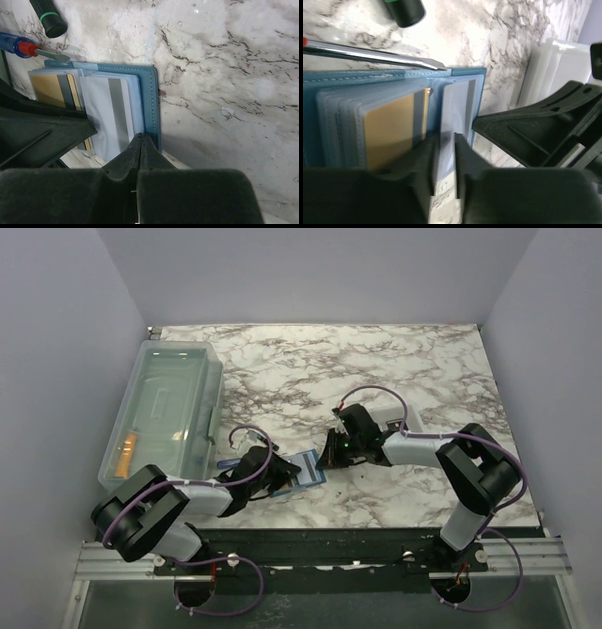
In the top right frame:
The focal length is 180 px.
How much reach is still needed along the approach axis to get level with the white tray near <555, 70>?
[A] 20.0 centimeters [B] 13.6 centimeters
B

Need the left-right offset of the white tray near <555, 70> wrt the fingertips.
[A] left 15.3 centimeters [B] right 15.3 centimeters
B

Which direction, left or right, aligns the end effector with the card holder near <349, 77>?
[A] left [B] right
A

